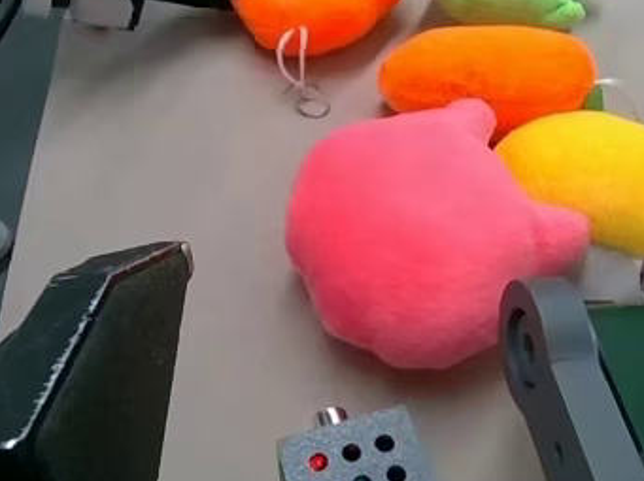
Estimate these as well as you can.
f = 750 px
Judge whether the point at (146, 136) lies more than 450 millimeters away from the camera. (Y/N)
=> N
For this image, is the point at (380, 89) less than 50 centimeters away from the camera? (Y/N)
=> Y
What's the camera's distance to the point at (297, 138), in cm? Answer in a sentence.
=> Measured from the camera, the point at (297, 138) is 34.8 centimeters away.
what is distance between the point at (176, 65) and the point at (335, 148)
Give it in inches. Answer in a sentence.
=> The actual distance between the point at (176, 65) and the point at (335, 148) is close to 5.9 inches.
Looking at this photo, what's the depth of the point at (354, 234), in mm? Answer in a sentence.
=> Looking through the camera, the point at (354, 234) is about 246 millimeters away.
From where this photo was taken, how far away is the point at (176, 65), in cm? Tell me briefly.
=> The depth of the point at (176, 65) is 38.5 centimeters.
